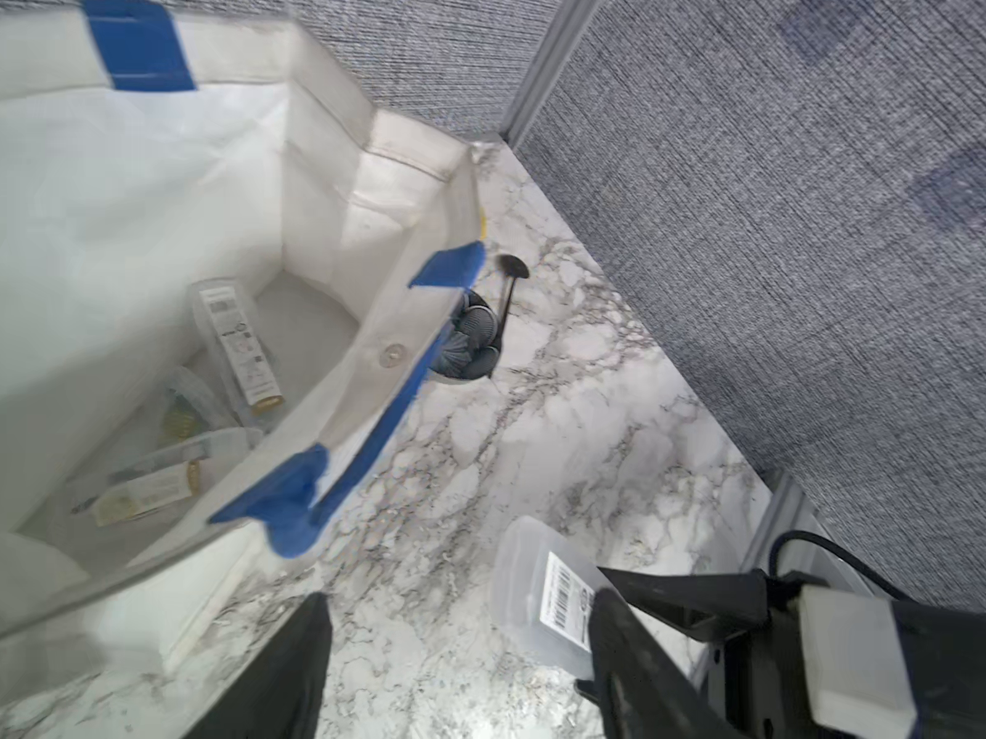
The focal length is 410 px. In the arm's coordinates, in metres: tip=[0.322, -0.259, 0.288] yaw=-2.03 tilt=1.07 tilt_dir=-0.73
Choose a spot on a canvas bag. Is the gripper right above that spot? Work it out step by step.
Canvas bag: pixel (106, 191)
Going straight down, the gripper lands at: (297, 630)
Error right in the picture ≈ -0.161 m
Error up in the picture ≈ 0.206 m
Picture right, in the arm's axes = (cos(yaw), sin(yaw)) = (cos(-2.03), sin(-2.03)) = (-0.443, -0.896)
Picture up, in the arm's axes = (-sin(yaw), cos(yaw)) = (0.896, -0.443)
Move = error right × picture right + error up × picture up = -0.161 × (-0.443, -0.896) + 0.206 × (0.896, -0.443) = (0.256, 0.053) m
Target = tip + move = (0.322, -0.259) + (0.256, 0.053) = (0.578, -0.206) m
Distance to move = √(0.256² + 0.053²) = 0.261 m
Lined up (within 0.02 m)? 0.261 ≥ 0.02, so no
